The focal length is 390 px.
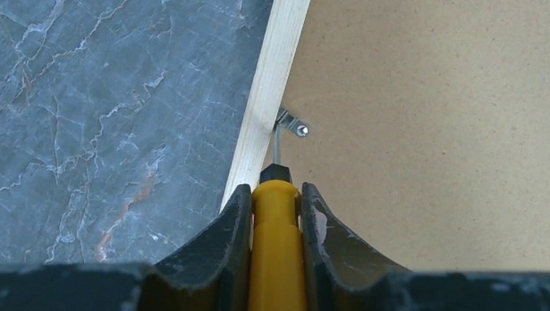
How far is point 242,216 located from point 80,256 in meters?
0.19

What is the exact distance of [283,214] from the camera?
0.11 meters

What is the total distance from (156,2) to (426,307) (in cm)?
19.7

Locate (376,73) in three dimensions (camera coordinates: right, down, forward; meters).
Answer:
(0.051, -0.041, 0.191)

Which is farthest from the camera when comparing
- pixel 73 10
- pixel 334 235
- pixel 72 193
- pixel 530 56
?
pixel 72 193

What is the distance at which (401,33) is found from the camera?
7.19 inches

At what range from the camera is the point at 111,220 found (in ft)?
0.79

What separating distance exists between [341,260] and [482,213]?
0.540ft

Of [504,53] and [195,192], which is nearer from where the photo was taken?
[504,53]

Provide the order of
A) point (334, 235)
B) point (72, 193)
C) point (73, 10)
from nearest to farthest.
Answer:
point (334, 235) < point (73, 10) < point (72, 193)

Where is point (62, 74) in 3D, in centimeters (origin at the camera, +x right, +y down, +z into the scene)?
(-11.6, -4.4, 21.1)

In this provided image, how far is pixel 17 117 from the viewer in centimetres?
22.4

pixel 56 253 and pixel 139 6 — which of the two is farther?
pixel 56 253

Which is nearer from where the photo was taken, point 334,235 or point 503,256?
point 334,235

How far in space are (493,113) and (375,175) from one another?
66 millimetres

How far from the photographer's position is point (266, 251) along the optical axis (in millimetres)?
88

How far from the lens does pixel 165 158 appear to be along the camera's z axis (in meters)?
0.22

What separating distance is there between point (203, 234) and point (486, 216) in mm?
177

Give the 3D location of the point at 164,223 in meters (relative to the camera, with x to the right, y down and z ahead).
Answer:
(-0.067, 0.042, 0.238)

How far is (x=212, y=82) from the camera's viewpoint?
0.20m

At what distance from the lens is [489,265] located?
22.1 centimetres

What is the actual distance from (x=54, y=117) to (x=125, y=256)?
0.314 feet

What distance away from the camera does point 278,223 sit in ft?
0.34
